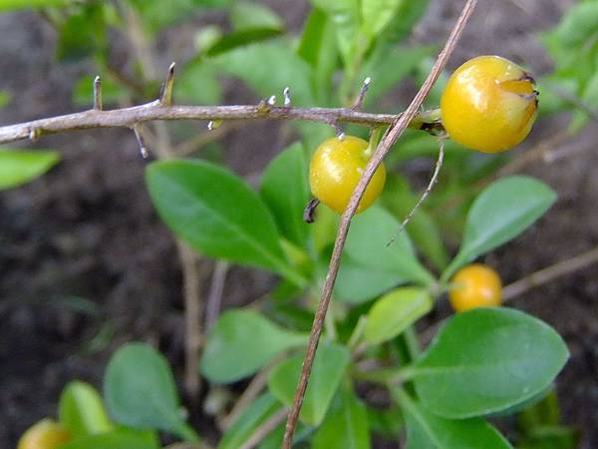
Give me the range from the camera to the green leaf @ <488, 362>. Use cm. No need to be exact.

14 cm

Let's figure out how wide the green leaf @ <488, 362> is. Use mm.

13 mm

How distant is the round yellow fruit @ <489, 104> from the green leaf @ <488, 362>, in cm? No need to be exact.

4 cm

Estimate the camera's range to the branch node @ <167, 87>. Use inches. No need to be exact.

4 in

